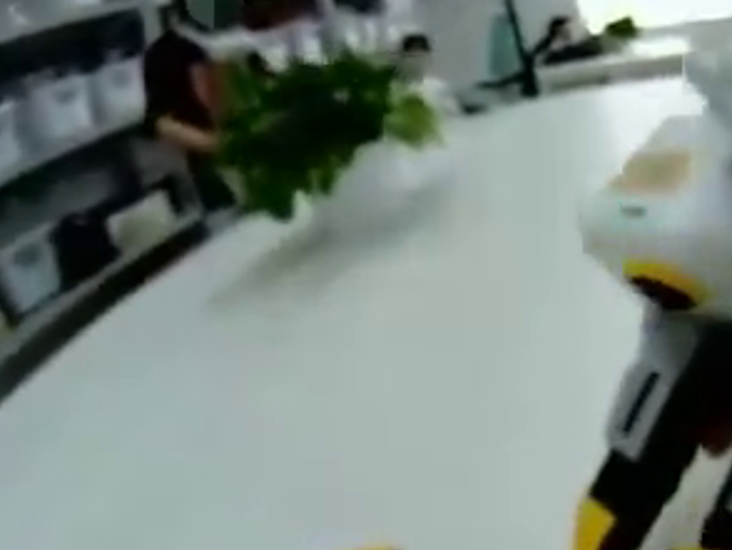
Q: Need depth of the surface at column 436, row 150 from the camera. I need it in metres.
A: 1.268 m
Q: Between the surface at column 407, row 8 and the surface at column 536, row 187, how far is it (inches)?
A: 163.0 in
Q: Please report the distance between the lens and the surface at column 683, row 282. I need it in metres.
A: 0.118 m
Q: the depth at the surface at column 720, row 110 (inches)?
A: 4.4 in
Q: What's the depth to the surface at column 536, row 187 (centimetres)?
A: 72.5 cm
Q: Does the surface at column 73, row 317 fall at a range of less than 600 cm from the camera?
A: Yep
